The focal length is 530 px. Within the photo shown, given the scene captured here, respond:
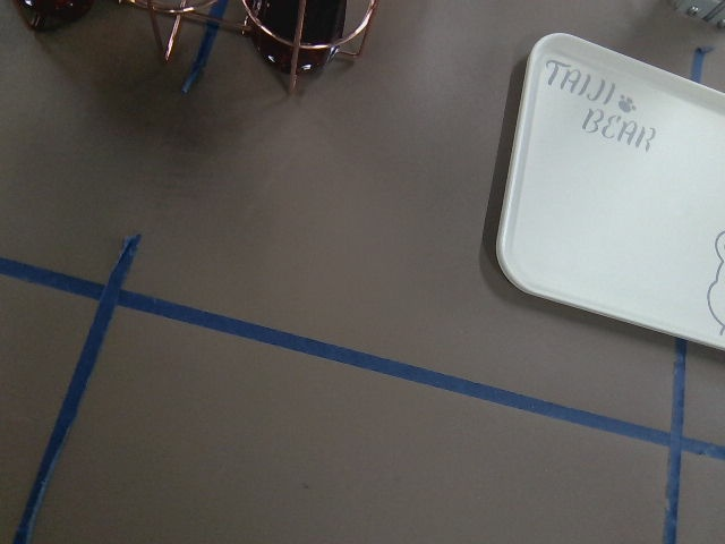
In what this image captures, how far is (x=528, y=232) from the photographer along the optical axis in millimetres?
390

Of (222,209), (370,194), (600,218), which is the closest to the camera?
(222,209)

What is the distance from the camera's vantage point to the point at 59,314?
318 mm

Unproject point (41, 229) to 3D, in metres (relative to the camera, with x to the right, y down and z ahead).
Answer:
(-0.200, -0.028, 0.327)

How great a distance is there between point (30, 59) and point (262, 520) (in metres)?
0.334

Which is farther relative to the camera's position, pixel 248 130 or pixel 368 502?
pixel 248 130

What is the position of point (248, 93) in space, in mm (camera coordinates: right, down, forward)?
(-81, -129, 374)

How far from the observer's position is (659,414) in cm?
38.0

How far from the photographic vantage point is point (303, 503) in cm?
32.1

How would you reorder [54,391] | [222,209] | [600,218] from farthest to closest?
[600,218], [222,209], [54,391]

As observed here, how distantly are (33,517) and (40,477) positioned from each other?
2.1 centimetres

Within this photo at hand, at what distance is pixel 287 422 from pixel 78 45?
0.950ft

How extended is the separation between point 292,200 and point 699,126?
0.350 metres

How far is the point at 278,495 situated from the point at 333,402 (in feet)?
0.210

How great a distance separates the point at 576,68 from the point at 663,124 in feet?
0.284

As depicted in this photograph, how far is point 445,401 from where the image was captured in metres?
0.352

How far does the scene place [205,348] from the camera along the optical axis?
33.0 centimetres

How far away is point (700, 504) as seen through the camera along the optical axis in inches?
14.61

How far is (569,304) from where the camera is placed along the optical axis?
0.376 meters

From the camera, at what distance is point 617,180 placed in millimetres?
415

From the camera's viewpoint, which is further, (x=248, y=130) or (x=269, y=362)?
(x=248, y=130)

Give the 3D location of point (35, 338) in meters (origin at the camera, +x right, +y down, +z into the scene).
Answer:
(-0.195, 0.038, 0.313)
